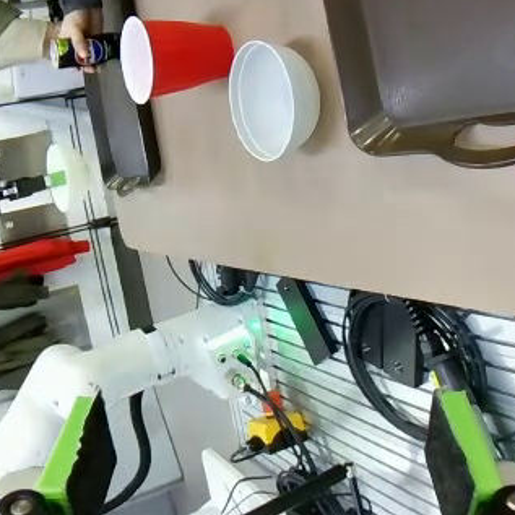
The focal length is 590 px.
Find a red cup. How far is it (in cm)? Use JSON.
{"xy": [168, 57], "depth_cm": 59.6}
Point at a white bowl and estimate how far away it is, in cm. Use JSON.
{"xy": [265, 90], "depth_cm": 58.3}
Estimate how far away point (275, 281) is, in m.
0.983
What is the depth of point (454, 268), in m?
0.439
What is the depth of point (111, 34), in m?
0.901
